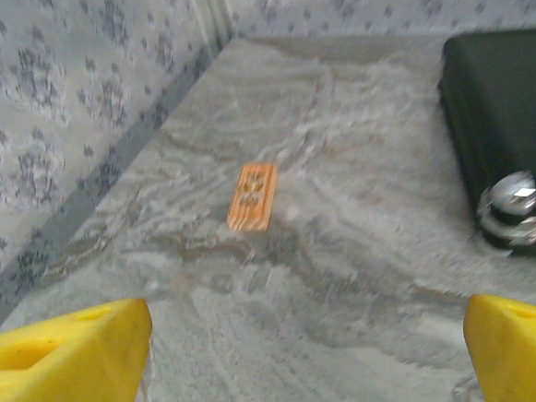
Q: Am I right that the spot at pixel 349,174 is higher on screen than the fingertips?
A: yes
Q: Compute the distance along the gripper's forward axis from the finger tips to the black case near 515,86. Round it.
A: 19 centimetres
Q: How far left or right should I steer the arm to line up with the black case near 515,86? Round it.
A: right by 15 centimetres
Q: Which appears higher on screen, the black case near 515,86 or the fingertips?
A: the black case near 515,86
